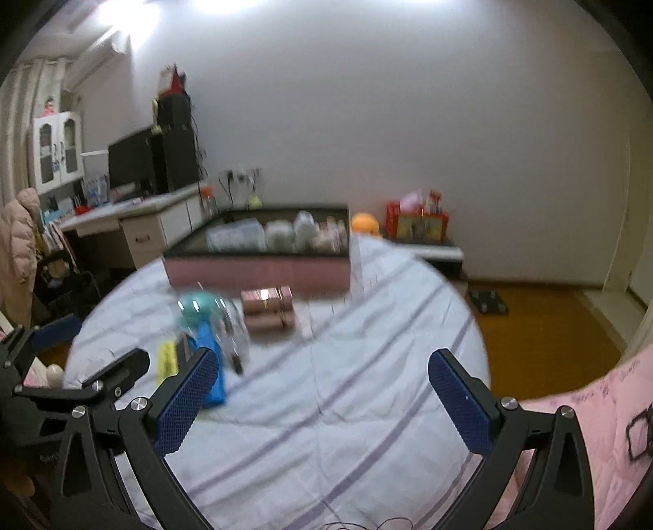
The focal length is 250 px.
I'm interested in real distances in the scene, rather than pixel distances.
Euclidean distance point (232, 398) to point (189, 167): 1.431m
distance camera to point (189, 167): 1.200m
point (469, 332)/point (398, 164) farther from lens: Point (398, 164)
